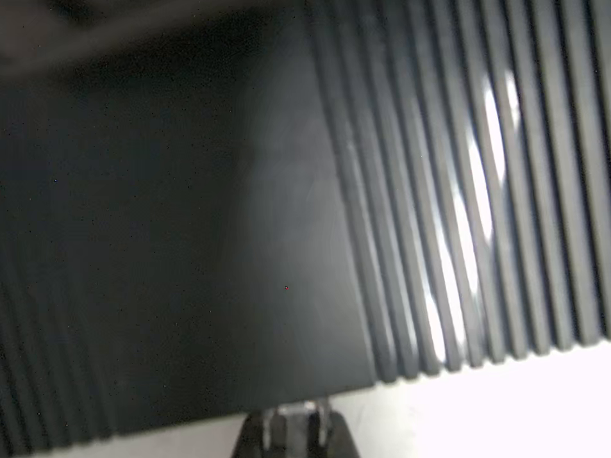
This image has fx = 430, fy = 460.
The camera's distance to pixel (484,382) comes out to 0.091 m.
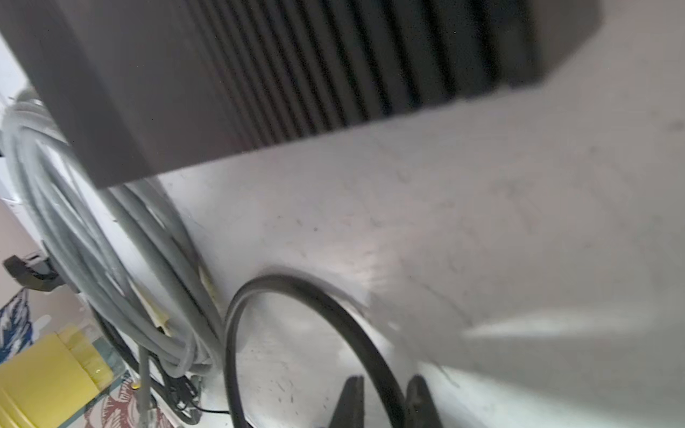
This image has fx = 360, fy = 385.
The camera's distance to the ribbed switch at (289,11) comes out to 0.040 m.
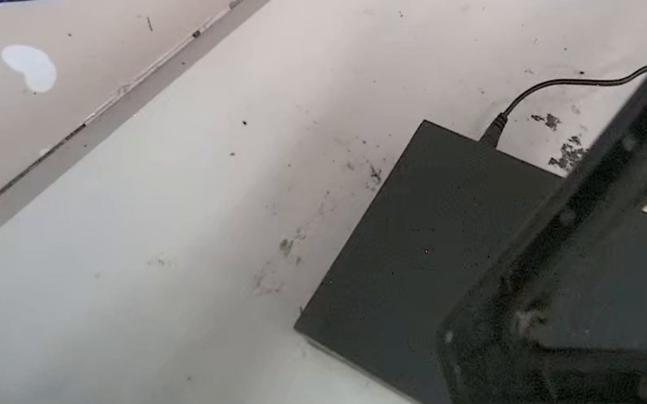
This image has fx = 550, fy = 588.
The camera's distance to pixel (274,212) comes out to 0.266 m.
